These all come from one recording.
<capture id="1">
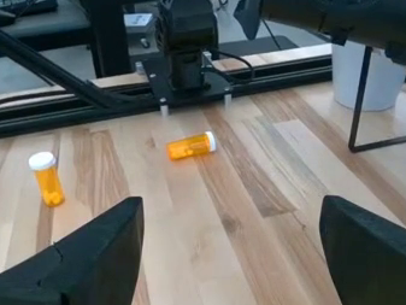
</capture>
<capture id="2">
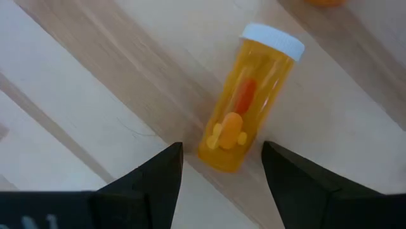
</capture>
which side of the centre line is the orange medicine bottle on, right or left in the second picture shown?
right
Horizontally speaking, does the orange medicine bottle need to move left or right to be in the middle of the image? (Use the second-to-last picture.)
right
